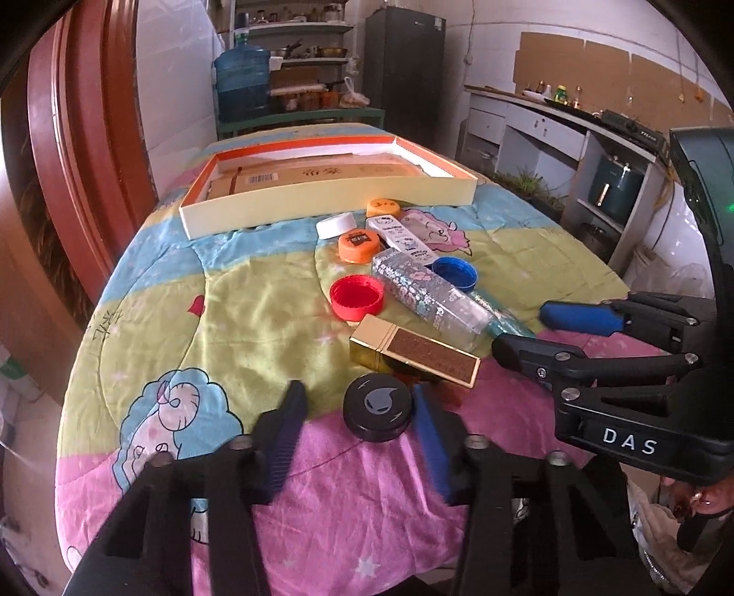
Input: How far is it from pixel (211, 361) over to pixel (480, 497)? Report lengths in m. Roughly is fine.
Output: roughly 0.14 m
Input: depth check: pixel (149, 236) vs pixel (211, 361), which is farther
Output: pixel (149, 236)
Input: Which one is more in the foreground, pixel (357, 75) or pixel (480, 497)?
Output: pixel (480, 497)
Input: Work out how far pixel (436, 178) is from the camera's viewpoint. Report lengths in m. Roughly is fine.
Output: roughly 0.26 m
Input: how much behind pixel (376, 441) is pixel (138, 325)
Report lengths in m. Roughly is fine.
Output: roughly 0.04 m
